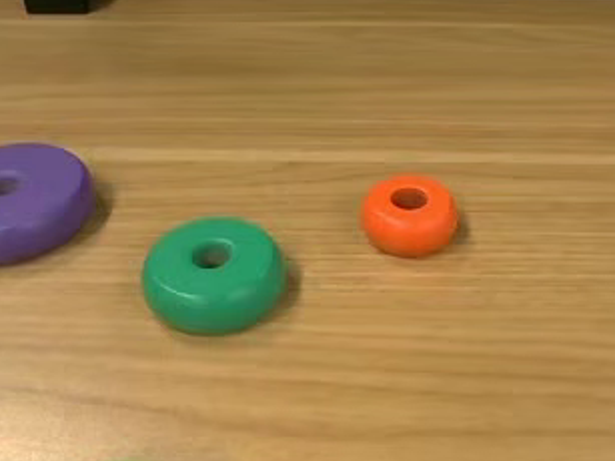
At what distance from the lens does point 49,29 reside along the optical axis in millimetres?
556

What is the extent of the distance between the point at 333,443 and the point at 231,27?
36.1 cm

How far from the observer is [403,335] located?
12.30 inches

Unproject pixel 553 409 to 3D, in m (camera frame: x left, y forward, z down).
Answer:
(-0.090, 0.280, 0.066)

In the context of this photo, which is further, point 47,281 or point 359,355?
point 47,281

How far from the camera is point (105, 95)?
478 millimetres

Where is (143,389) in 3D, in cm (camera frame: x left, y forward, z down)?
(6.1, 29.6, 5.9)

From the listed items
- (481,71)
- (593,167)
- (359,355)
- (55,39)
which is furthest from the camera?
(55,39)

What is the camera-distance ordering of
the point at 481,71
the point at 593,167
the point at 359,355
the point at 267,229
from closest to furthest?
the point at 359,355, the point at 267,229, the point at 593,167, the point at 481,71

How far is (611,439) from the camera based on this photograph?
0.268 m

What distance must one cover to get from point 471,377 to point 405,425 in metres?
0.035

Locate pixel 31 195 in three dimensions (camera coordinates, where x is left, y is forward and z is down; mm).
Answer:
(124, 362, -16)

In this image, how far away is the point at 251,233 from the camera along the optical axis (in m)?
0.334

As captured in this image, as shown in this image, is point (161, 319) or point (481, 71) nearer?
point (161, 319)

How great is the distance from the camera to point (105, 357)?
12.18 inches

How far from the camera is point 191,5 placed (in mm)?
585

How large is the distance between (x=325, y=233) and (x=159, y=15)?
0.284 meters

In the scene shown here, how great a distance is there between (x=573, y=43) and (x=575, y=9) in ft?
0.199

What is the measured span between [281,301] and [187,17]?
31.0 centimetres

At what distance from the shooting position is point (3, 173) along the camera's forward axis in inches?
14.87

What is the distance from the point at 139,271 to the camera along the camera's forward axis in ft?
1.145

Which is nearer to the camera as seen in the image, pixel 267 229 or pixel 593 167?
pixel 267 229
